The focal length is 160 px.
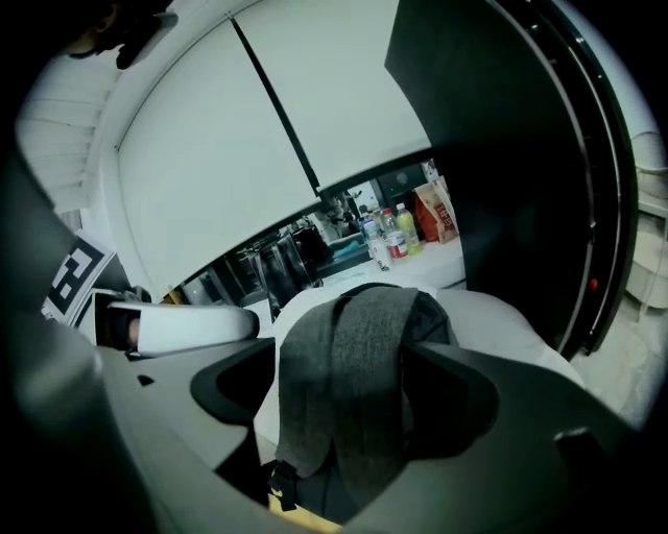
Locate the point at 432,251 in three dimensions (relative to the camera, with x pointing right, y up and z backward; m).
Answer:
(0.395, 0.048, -0.570)

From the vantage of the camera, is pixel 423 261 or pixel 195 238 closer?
pixel 423 261

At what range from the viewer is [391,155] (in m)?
0.548

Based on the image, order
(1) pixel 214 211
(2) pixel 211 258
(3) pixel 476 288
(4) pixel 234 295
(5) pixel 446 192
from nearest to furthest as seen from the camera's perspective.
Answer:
(3) pixel 476 288, (5) pixel 446 192, (1) pixel 214 211, (2) pixel 211 258, (4) pixel 234 295

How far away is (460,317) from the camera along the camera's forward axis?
28.6cm

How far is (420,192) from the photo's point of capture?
0.558 m

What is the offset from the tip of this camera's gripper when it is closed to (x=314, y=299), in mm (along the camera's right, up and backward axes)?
(-50, -53, -347)

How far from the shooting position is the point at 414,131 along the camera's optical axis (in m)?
0.501

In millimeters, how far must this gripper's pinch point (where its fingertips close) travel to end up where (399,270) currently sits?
512

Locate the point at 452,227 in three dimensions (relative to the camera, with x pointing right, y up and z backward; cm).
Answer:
(48.9, 14.8, -55.2)

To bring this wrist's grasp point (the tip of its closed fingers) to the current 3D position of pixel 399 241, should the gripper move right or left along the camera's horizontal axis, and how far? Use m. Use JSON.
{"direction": "right", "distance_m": 0.252}

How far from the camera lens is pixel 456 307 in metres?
0.306

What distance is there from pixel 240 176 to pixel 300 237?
0.519 meters

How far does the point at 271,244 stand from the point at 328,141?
0.490 meters

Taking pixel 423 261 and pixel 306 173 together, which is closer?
pixel 423 261

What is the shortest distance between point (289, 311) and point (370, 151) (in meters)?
0.672

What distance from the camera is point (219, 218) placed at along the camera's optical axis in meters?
0.700

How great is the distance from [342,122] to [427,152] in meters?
0.387

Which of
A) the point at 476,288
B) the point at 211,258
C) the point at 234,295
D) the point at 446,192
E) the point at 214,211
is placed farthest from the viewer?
the point at 234,295

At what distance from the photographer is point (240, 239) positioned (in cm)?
72.3

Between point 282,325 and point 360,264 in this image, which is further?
point 360,264

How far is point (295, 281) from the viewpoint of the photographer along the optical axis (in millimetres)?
639

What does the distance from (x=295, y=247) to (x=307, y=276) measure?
12.9 cm

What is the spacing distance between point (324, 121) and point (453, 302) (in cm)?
79.2

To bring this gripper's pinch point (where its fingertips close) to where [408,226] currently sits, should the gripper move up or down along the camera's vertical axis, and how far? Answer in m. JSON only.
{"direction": "up", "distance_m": 0.199}

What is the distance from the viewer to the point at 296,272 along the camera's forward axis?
63.7cm

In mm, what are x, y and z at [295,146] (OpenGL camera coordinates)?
(-162, 501, -571)
